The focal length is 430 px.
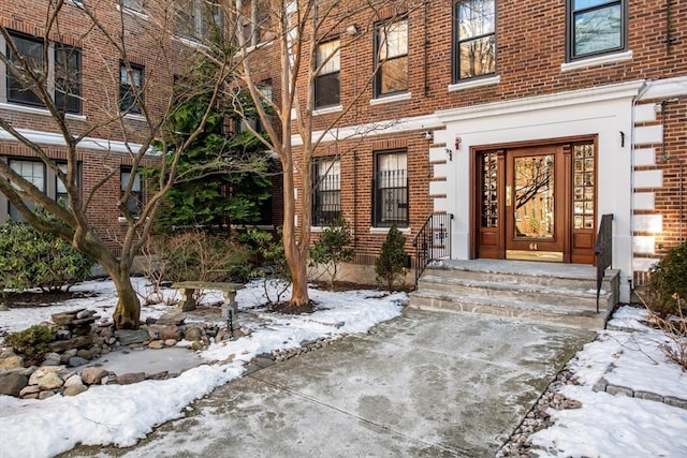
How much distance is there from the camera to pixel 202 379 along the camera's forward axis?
4.20 metres

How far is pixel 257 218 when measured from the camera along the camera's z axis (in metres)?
11.6

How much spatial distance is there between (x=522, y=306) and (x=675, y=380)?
2.56 m

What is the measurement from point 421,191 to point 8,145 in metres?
9.98

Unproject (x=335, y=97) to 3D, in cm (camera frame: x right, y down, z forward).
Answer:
(-21, -343, 1112)

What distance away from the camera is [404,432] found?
3307 mm

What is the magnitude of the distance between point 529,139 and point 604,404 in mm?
5724

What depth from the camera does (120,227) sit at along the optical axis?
40.9 feet

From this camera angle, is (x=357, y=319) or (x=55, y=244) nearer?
(x=357, y=319)

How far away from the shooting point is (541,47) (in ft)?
26.4

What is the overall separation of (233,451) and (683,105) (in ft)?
26.6

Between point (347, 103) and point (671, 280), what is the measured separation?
758cm

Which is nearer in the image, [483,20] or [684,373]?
[684,373]

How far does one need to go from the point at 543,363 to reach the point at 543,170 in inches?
186

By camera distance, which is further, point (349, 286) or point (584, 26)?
point (349, 286)

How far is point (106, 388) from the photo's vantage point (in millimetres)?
3922

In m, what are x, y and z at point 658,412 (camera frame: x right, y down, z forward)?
(2.55, 1.48, 3.46)

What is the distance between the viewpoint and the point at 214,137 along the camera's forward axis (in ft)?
36.1

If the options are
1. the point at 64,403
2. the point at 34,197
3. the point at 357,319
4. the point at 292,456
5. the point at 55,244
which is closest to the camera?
the point at 292,456

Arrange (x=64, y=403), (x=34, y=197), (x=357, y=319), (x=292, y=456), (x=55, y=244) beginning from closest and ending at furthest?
(x=292, y=456) → (x=64, y=403) → (x=34, y=197) → (x=357, y=319) → (x=55, y=244)

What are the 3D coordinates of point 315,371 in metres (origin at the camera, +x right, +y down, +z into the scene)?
(-0.31, 1.54, 4.62)

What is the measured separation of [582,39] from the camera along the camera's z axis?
7.77m

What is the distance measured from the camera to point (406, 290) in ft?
29.7
